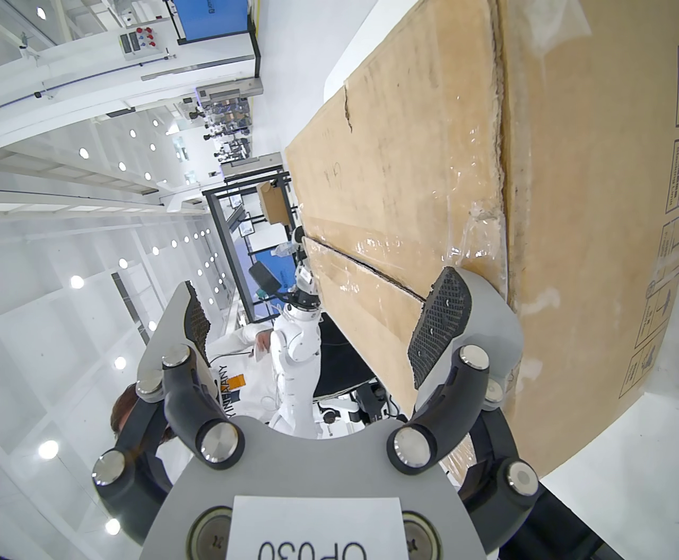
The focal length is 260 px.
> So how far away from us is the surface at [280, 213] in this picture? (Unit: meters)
The estimated depth of the surface at [280, 213] from the camera is 1.37 meters.
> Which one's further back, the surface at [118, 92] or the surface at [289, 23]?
Measured from the camera, the farther of the surface at [118, 92] and the surface at [289, 23] is the surface at [118, 92].
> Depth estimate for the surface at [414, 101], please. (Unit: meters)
By my estimate, the surface at [414, 101] is 0.09 meters from the camera.
